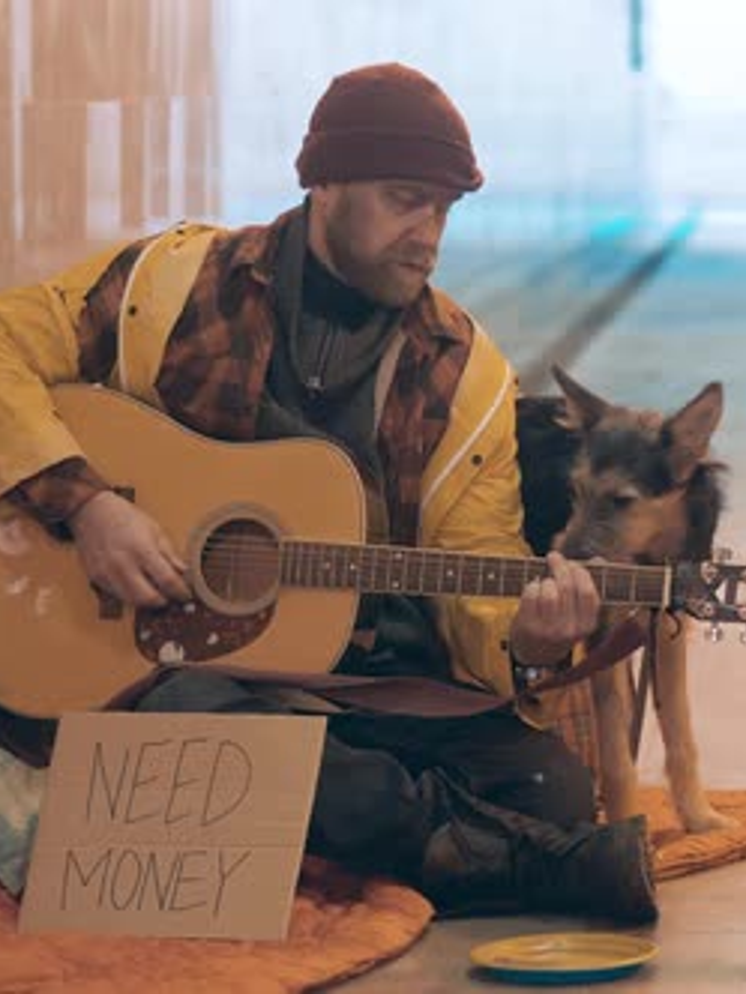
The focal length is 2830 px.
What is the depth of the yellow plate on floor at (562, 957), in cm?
395.7
